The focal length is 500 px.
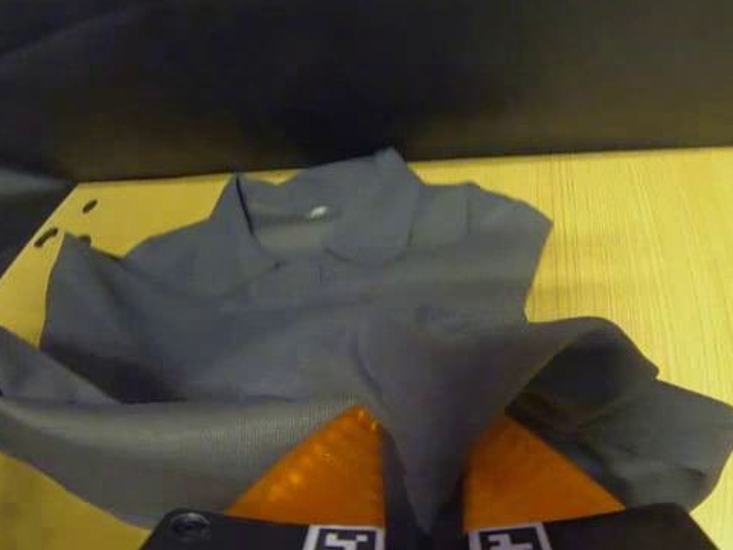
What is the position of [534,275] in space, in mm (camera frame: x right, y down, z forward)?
(113, 3, 319)

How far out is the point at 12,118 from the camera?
1.462 feet

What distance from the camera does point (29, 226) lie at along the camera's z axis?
65.6cm

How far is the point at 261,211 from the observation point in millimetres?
456

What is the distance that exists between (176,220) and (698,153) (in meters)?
0.531

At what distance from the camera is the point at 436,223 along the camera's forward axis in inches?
14.82

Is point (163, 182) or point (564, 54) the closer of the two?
point (564, 54)

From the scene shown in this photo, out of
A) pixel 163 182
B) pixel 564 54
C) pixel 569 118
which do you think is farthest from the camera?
pixel 163 182

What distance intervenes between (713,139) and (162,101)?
488 mm

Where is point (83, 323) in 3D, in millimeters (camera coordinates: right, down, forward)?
(-247, 60, 378)

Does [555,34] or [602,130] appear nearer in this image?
[555,34]

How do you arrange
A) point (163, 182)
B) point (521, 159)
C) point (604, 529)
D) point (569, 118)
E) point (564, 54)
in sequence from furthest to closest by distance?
point (163, 182), point (521, 159), point (569, 118), point (564, 54), point (604, 529)

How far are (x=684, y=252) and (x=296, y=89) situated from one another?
32.4 centimetres

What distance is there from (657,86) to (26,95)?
0.593m

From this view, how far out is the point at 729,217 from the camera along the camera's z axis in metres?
0.287

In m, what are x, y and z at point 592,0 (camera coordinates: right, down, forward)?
(0.133, -0.179, 0.222)

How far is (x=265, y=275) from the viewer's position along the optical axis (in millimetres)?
398

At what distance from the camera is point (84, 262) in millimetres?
412

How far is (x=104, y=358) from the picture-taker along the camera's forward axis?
35.5 cm

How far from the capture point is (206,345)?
0.358 m

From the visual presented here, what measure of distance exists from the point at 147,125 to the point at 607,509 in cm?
49.4

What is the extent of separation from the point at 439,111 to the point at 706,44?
21.2 centimetres

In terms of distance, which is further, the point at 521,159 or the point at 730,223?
the point at 521,159
